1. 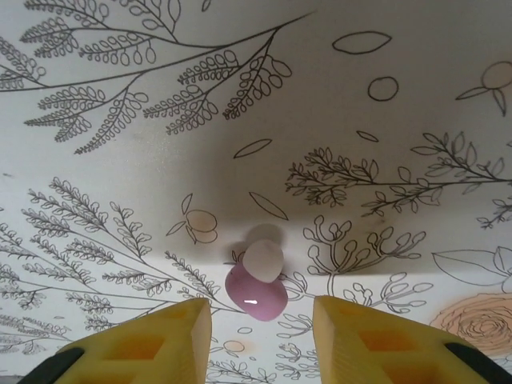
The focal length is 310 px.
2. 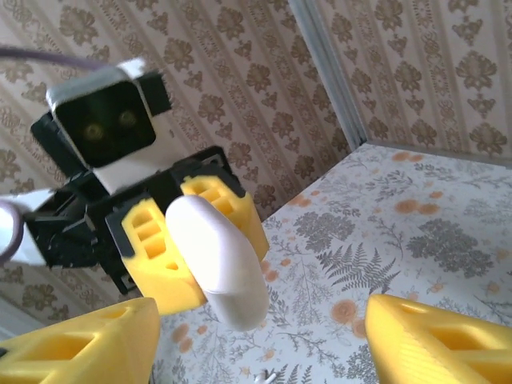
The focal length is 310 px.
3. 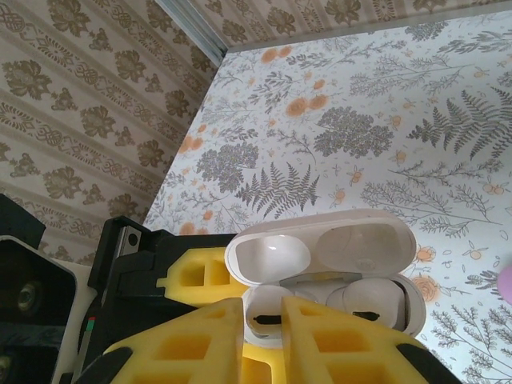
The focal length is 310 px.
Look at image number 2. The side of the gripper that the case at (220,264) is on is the left.
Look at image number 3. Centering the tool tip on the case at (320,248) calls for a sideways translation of 0.7 inches to the right.
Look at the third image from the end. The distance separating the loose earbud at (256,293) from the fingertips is 0.2 inches.
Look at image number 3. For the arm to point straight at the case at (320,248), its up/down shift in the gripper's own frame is 0.6 inches up.
